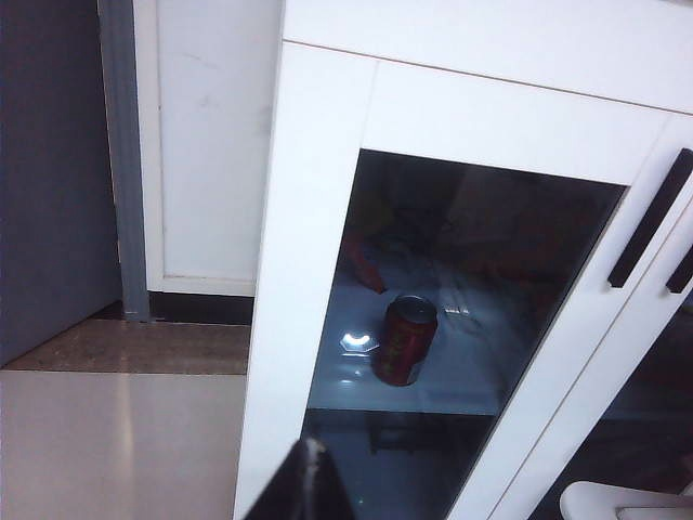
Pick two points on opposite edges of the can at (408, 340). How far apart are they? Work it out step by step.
True span ≈ 5.9 cm
Opposite edges: (383, 334), (429, 346)
Apparent span = √((429 - 383)² + (346 - 334)²) = 48 px
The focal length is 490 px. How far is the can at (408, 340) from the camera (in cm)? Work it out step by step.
Distance = focal length × true span / apparent span = 490 × 5.9 / 48 = 60.2 cm
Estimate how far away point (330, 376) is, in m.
0.645
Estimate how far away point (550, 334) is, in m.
0.559
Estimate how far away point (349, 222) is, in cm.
48.9
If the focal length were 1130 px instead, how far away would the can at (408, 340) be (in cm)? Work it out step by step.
Distance = focal length × true span / apparent span = 1130 × 5.9 / 48 = 138.9 cm
